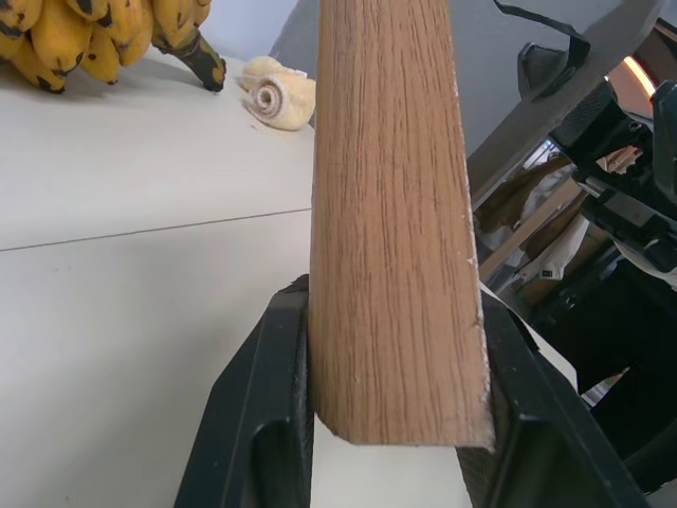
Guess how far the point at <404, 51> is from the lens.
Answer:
around 0.089 m
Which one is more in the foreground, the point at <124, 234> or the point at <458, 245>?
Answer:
the point at <458, 245>
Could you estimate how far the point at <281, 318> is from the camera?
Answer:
around 0.076 m
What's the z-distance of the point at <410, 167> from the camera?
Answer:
around 0.077 m
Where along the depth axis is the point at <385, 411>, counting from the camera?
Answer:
around 0.062 m
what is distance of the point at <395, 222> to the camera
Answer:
around 0.072 m
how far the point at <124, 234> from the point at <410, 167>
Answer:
around 0.237 m
